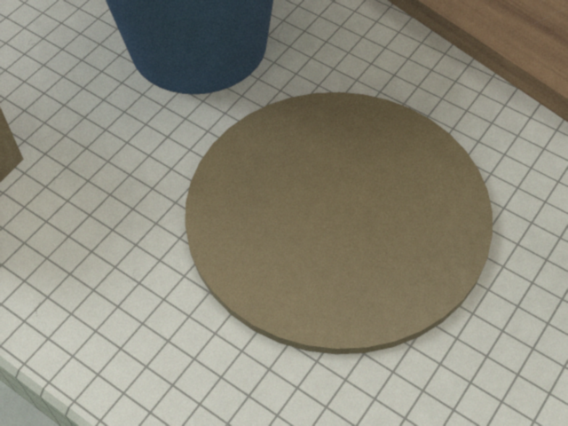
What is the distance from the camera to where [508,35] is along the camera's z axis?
0.987ft

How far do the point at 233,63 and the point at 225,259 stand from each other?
0.242 feet

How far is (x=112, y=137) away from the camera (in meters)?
0.289

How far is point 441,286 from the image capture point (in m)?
0.251

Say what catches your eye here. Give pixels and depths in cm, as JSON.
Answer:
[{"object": "coaster", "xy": [338, 223], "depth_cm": 26.4}]

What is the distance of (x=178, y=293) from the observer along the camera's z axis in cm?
25.5

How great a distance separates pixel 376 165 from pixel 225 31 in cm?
6.6

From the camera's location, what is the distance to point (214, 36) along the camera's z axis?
0.894 ft

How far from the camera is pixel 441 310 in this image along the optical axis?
0.810 feet

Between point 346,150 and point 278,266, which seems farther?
point 346,150

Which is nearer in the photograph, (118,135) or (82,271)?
(82,271)

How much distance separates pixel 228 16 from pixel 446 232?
0.318 ft

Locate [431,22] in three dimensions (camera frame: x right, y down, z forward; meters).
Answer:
(0.055, -0.071, 0.313)

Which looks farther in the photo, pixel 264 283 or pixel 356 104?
pixel 356 104

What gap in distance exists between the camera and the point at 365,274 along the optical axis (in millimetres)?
254

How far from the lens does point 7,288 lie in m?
0.257

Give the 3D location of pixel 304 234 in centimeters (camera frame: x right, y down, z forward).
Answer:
(0.7, 0.7, 26.2)
